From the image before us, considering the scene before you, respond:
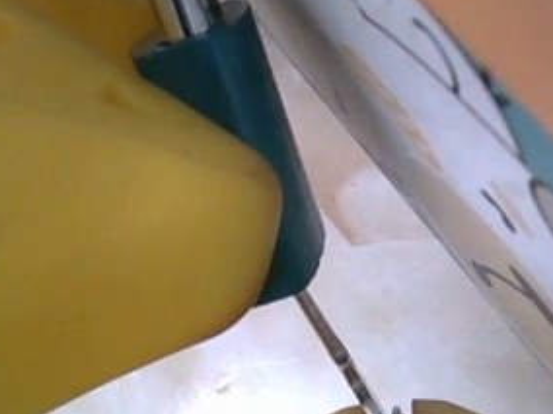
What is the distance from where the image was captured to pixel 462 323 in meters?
0.133

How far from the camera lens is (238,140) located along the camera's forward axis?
0.212 ft

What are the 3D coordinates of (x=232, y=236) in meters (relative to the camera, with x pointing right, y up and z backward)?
(-0.003, -0.002, -0.064)

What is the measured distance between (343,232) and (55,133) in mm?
100

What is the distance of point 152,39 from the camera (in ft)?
0.237

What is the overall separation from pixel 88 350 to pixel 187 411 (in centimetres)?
10.5

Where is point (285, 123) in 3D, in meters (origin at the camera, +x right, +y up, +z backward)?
(0.001, 0.008, -0.073)

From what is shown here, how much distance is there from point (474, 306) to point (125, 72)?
0.089m

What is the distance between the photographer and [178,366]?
164 mm

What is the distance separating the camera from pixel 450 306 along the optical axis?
0.441 feet

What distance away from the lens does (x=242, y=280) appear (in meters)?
0.067

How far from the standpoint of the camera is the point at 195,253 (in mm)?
62

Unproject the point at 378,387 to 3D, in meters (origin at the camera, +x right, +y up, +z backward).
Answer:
(0.019, -0.033, -0.140)

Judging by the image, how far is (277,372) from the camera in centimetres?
15.1

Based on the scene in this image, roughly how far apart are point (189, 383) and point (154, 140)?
0.372ft

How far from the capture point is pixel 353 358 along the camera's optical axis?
0.143 metres

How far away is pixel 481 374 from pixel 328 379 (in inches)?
1.18

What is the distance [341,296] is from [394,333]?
0.013m
